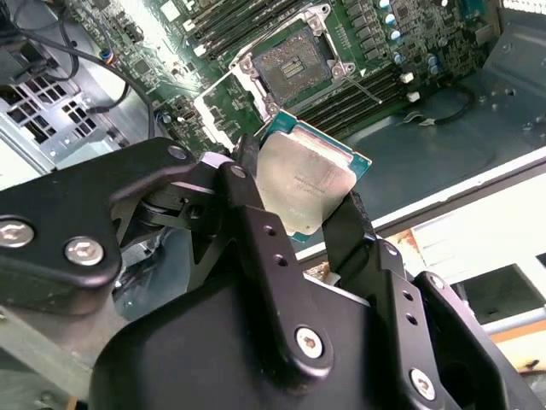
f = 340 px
Input: Determine the physical width of the black cpu socket. Roughly is fine.
Output: 57mm
Input: The black cpu socket is how far from the camera? Roughly is fine.
Output: 315mm
